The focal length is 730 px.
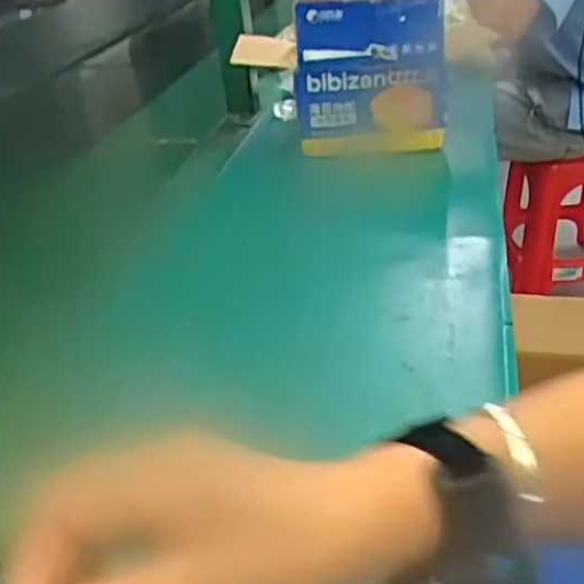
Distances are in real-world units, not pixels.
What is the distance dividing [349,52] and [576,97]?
0.97 meters

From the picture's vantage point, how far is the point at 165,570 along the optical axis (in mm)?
218

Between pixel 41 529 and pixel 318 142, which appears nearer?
pixel 41 529

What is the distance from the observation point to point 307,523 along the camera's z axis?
23.5 cm

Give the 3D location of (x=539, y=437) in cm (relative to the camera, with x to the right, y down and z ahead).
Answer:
(10.2, 6.0, 29.0)

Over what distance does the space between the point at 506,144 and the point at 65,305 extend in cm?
111.6

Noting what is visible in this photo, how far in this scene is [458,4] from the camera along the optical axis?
1123 mm

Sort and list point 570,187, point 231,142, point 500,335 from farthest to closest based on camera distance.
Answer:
point 570,187, point 231,142, point 500,335

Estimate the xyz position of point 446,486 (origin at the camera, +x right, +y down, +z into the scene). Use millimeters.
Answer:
(56, 70, 258)

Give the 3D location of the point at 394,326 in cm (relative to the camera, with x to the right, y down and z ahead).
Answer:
(7.7, 2.6, 53.5)

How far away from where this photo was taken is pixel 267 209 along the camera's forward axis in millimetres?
785

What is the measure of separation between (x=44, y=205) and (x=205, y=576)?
2.814ft

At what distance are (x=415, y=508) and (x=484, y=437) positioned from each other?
0.163 feet

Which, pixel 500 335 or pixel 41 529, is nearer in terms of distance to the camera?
pixel 41 529

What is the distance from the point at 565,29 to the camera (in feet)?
4.81

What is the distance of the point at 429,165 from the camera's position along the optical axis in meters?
0.83

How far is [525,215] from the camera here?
2042 millimetres

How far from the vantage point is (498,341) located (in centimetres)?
51.3

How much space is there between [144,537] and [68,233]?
2.724ft

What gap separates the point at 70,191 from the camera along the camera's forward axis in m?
1.00

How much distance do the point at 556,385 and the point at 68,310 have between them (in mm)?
796

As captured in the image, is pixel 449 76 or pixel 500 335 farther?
pixel 449 76

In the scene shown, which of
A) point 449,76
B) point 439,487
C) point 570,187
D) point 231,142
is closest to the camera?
point 439,487
